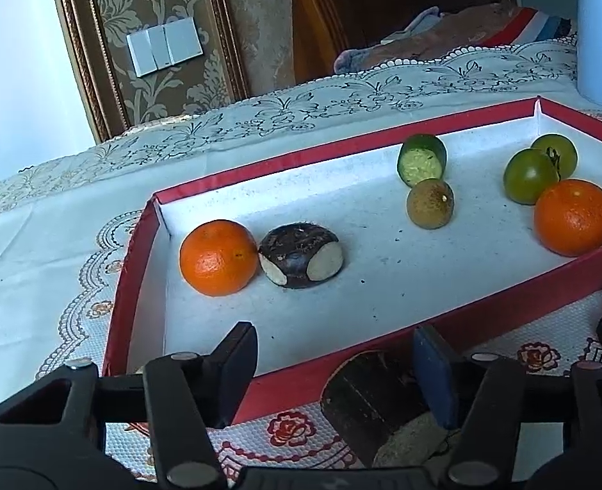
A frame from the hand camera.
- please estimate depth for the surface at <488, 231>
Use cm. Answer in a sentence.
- The estimated depth of the surface at <488, 231> from the camera is 25.9 centimeters.
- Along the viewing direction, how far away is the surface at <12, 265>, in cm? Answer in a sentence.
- The camera sees the surface at <12, 265> at a depth of 35.9 centimeters.
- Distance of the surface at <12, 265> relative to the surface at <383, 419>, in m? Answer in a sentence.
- Going straight from the surface at <383, 419> to the surface at <12, 265> covers 0.359 meters.
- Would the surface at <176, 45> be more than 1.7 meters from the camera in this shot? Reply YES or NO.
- NO
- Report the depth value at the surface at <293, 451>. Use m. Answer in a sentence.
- The estimated depth of the surface at <293, 451> from the camera is 0.169 meters.
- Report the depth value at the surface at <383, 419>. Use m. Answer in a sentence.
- Measured from the camera, the surface at <383, 419> is 0.127 meters away.
